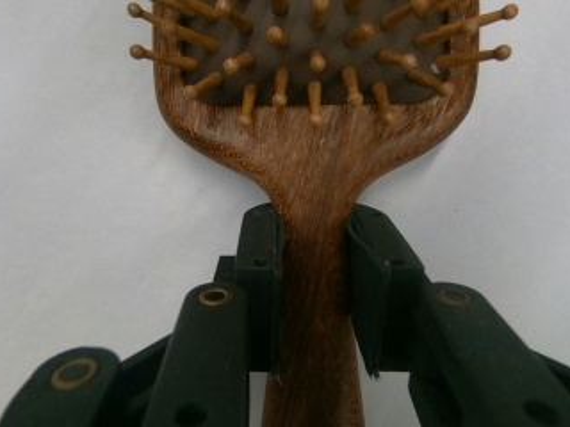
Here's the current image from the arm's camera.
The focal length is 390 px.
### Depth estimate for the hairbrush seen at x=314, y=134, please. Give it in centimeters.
8.3 centimeters

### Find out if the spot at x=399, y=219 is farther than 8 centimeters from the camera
yes

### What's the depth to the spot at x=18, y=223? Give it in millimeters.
107 millimeters

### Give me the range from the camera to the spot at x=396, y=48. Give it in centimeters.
8.1 centimeters

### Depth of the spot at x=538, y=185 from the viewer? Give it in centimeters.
11.1 centimeters

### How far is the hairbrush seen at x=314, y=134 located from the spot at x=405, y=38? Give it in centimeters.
2.8 centimeters

